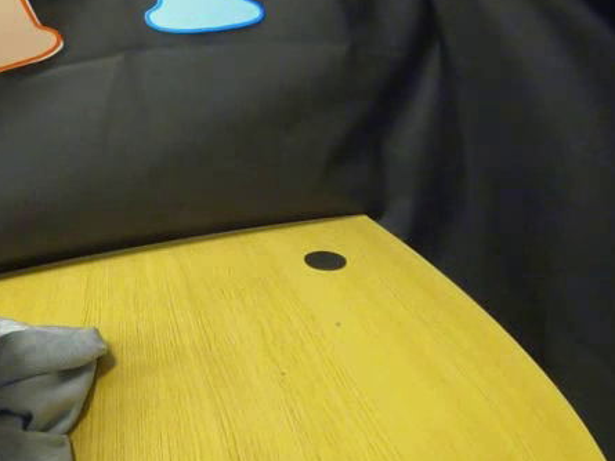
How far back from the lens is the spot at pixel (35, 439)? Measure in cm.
about 24.0 cm
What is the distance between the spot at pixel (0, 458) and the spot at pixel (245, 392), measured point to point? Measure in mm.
about 210 mm
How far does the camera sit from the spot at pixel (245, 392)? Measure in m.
about 0.354 m
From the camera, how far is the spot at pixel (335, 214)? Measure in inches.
about 29.4 in
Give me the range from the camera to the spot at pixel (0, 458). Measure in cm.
about 21.1 cm
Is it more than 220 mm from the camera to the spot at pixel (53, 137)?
yes
